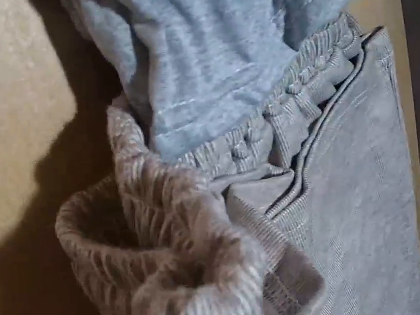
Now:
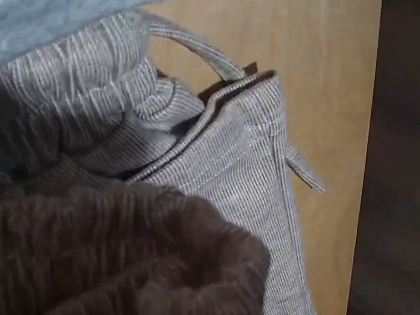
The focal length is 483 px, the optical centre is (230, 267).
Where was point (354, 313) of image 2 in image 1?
hidden
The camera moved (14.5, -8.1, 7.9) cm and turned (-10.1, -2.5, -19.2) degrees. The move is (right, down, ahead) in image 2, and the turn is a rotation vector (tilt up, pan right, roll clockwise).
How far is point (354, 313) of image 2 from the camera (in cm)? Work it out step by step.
In image 1: hidden, so can't triangulate
Depth ~ 132.5 cm
